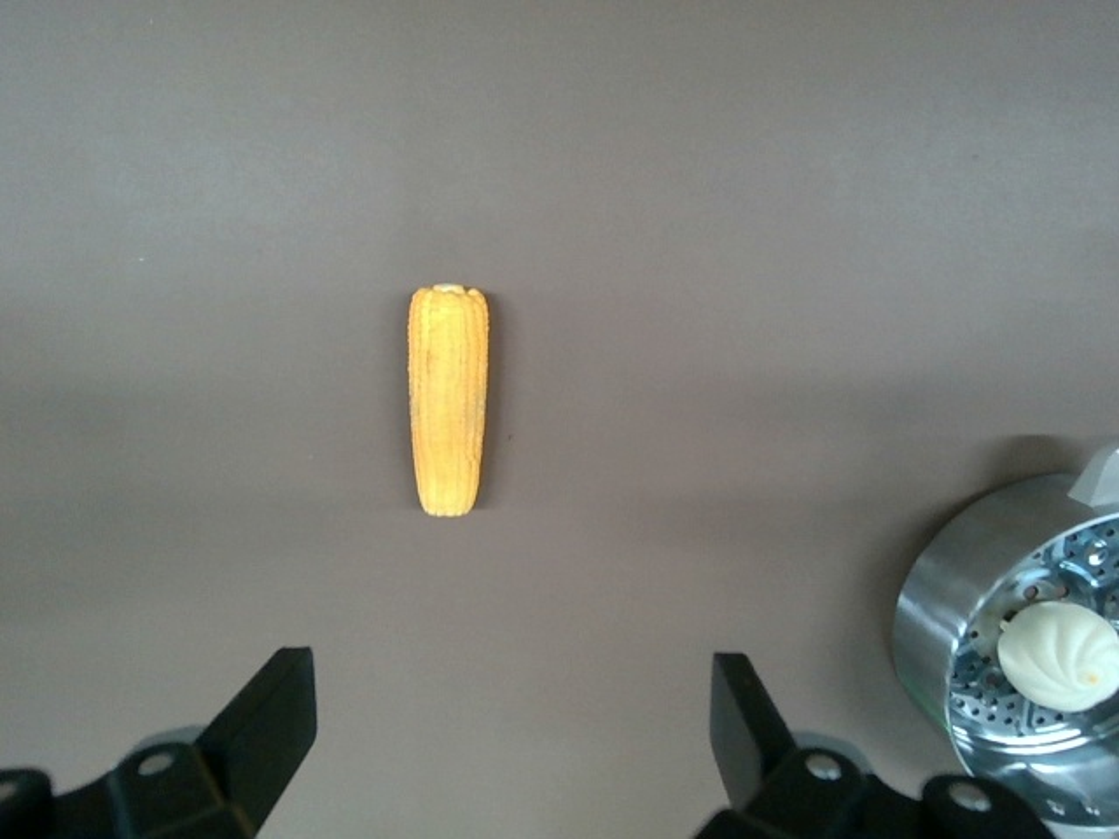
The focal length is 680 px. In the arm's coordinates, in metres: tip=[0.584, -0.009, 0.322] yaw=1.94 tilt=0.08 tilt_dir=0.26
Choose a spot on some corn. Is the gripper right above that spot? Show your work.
Corn: at (450, 399)
Going straight down, the gripper lands at: (547, 415)
Gap right in the image: about -0.061 m
Gap up in the image: about 0.020 m
Image right, in the arm's axes = (cos(yaw), sin(yaw)) = (cos(1.94), sin(1.94)) = (-0.361, 0.933)
Image up, in the arm's axes = (-sin(yaw), cos(yaw)) = (-0.933, -0.361)
Move = gap right * image right + gap up * image up = -0.061 * (-0.361, 0.933) + 0.020 * (-0.933, -0.361) = (0.003, -0.064) m
Goal = tip + move = (0.584, -0.009) + (0.003, -0.064) = (0.587, -0.073) m
Distance to move = sqrt(0.003^2 + (-0.064)^2) = 0.064 m
Lined up (within 0.02 m)? 0.064 >= 0.02, so no
